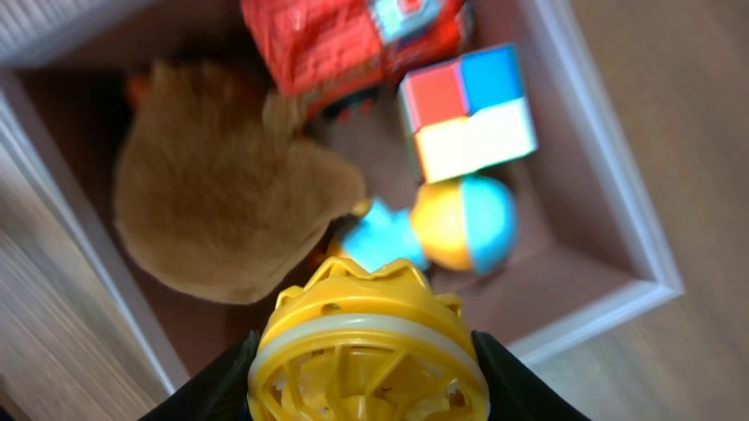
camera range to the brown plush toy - 5.7 in.
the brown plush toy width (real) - 3.6 in.
